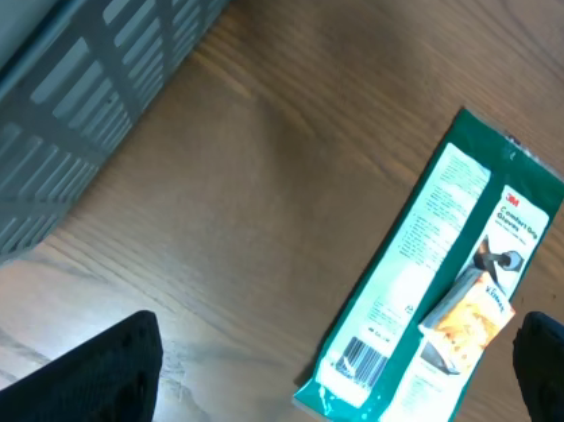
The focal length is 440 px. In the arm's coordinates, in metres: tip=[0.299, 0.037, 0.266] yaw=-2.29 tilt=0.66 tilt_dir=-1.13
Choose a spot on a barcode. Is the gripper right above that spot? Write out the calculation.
Barcode: pixel (359, 366)
Where the gripper would land: (237, 267)
Error right in the image: about 0.100 m
Error up in the image: about -0.080 m
Image right, in the arm's axes = (cos(yaw), sin(yaw)) = (cos(-2.29), sin(-2.29)) = (-0.659, -0.752)
Image up, in the arm's axes = (-sin(yaw), cos(yaw)) = (0.752, -0.659)
Move = error right * image right + error up * image up = 0.100 * (-0.659, -0.752) + (-0.080) * (0.752, -0.659) = (-0.126, -0.022) m
Goal = tip + move = (0.299, 0.037) + (-0.126, -0.022) = (0.173, 0.015) m
Distance to move = sqrt((-0.126)^2 + (-0.022)^2) = 0.128 m
Lined up (within 0.02 m)? 0.128 >= 0.02, so no
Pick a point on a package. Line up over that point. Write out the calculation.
Package: pixel (470, 227)
Where the gripper would land: (237, 267)
Error right in the image: about 0.206 m
Error up in the image: about 0.036 m
Image right, in the arm's axes = (cos(yaw), sin(yaw)) = (cos(-2.29), sin(-2.29)) = (-0.659, -0.752)
Image up, in the arm's axes = (-sin(yaw), cos(yaw)) = (0.752, -0.659)
Move = error right * image right + error up * image up = 0.206 * (-0.659, -0.752) + 0.036 * (0.752, -0.659) = (-0.109, -0.179) m
Goal = tip + move = (0.299, 0.037) + (-0.109, -0.179) = (0.190, -0.142) m
Distance to move = sqrt((-0.109)^2 + (-0.179)^2) = 0.210 m
Lined up already (within 0.02 m)? 0.210 >= 0.02, so no
